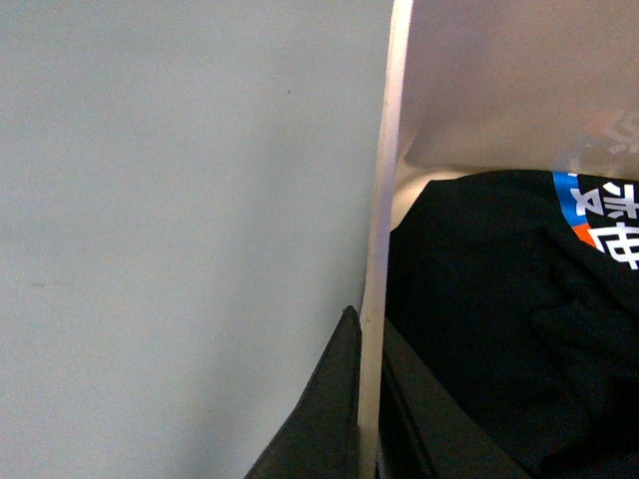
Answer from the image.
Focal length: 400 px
**Of the spot at pixel [608, 172] and the spot at pixel [285, 455], which has the smaller depth?**
The spot at pixel [285, 455]

**Guess how far the spot at pixel [633, 244] is from the lens. A rough figure will do.**
About 221 millimetres

**Under 100 millimetres from the camera, the spot at pixel [535, 278]?**
No

**From where this photo was taken, how far away is the spot at pixel [554, 347]? A rough figure will do.**
About 222 millimetres

